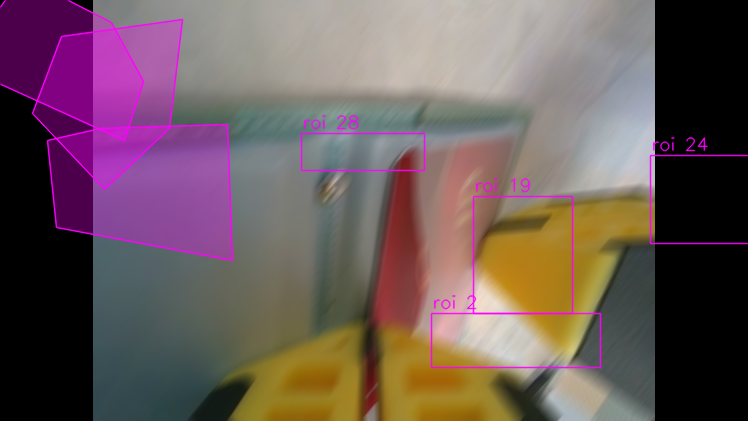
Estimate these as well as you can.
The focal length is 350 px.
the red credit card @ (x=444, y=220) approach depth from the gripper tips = 2.0cm
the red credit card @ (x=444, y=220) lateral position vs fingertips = right by 2.1cm
